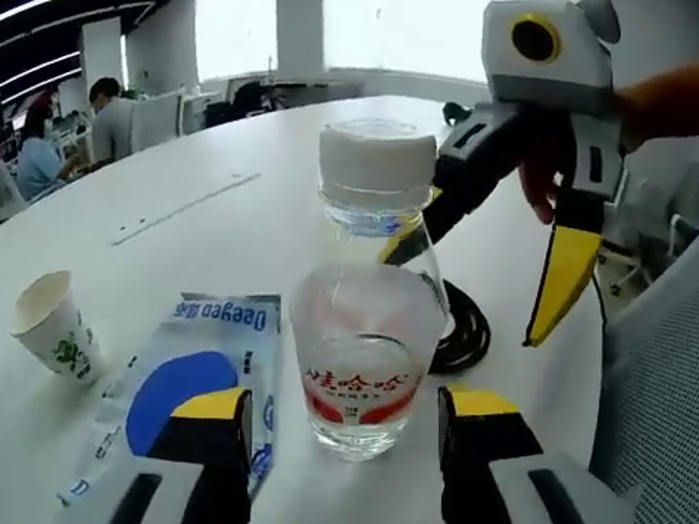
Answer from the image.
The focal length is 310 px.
Query: closer to camera: the spot at pixel 412,486 or the spot at pixel 459,108?
Result: The spot at pixel 412,486.
Query: Say the depth of the spot at pixel 112,55. [m]
Result: About 3.17 m.
Query: Depth-wise, the spot at pixel 199,470 or the spot at pixel 477,77: which comes first?
Result: The spot at pixel 199,470.
Query: The spot at pixel 209,108 vs the spot at pixel 426,24, which is nearer the lens?
Result: The spot at pixel 426,24.
Query: need distance the spot at pixel 112,55 to the spot at pixel 477,77
[m]
Result: About 5.46 m.
Query: Report the point-to-point distance between the spot at pixel 412,486 and the spot at pixel 426,24. [m]
Result: About 2.69 m.
